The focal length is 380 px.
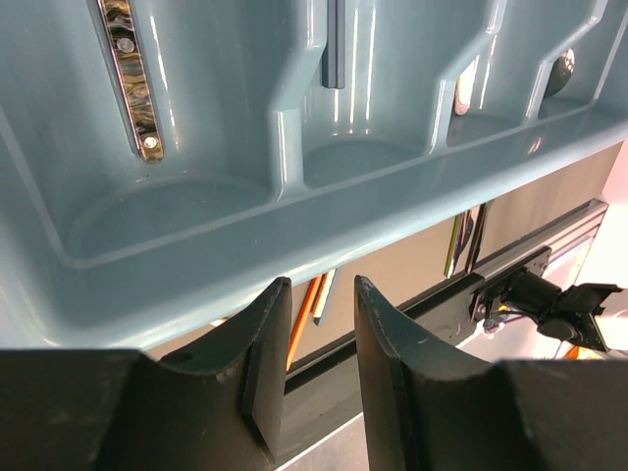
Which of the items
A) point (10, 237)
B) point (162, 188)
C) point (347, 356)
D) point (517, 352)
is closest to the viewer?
point (10, 237)

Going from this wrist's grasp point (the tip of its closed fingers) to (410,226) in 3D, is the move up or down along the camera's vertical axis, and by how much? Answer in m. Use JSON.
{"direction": "up", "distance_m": 0.025}

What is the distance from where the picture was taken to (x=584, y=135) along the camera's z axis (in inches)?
12.93

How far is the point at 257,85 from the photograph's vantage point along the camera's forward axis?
181 mm

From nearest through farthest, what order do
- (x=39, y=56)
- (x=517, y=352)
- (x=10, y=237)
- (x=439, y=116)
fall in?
1. (x=10, y=237)
2. (x=39, y=56)
3. (x=439, y=116)
4. (x=517, y=352)

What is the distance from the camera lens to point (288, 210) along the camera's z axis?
20.7 centimetres

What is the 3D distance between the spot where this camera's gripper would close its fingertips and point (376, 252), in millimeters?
232

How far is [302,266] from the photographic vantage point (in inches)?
7.30

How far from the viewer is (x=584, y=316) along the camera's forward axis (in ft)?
1.60

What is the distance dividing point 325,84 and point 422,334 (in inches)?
7.82

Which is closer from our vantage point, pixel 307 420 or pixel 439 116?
pixel 439 116

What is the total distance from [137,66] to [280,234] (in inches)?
4.07

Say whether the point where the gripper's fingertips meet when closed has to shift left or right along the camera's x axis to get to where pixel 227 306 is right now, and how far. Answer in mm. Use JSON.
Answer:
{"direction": "left", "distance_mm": 41}

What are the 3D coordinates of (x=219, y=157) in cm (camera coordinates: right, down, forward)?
(-5.7, -4.5, 21.7)

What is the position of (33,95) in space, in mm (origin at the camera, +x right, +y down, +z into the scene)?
(-112, -55, 149)

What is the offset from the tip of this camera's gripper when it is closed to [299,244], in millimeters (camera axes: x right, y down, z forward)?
(-10, -15, 39)

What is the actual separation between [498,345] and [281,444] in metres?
0.48

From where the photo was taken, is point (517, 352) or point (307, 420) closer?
point (307, 420)

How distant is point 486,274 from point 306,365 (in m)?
0.30

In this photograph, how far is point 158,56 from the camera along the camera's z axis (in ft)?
0.60

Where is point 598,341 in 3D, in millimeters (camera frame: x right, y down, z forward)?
(351, 133, 477)

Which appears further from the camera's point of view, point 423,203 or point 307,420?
point 307,420

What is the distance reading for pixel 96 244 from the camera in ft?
0.56

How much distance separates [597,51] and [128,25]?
0.41 m

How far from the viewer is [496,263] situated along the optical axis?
21.46 inches

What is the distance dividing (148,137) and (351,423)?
0.44 meters

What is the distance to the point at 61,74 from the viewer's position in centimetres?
16.1
